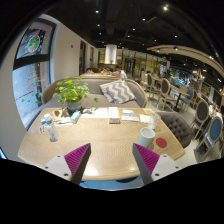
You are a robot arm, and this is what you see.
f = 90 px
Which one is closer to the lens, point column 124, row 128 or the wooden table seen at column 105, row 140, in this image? The wooden table seen at column 105, row 140.
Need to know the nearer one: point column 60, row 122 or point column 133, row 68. Point column 60, row 122.
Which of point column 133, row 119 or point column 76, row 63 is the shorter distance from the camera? Point column 133, row 119.
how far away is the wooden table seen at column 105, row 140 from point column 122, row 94 ~1.057 metres.
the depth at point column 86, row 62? ~4.033 metres.
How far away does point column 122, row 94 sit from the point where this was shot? ~1.424 metres.
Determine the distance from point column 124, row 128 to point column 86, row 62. ~4.652 metres.
